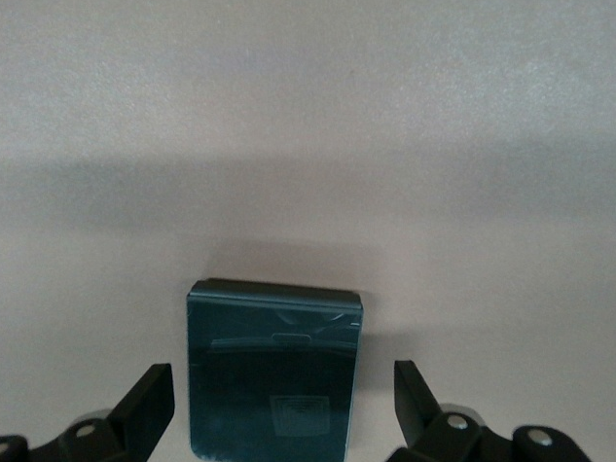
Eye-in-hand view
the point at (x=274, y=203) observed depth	15 cm
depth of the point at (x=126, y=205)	16 cm
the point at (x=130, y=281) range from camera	16 cm
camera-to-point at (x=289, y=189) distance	15 cm
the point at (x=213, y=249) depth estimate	16 cm
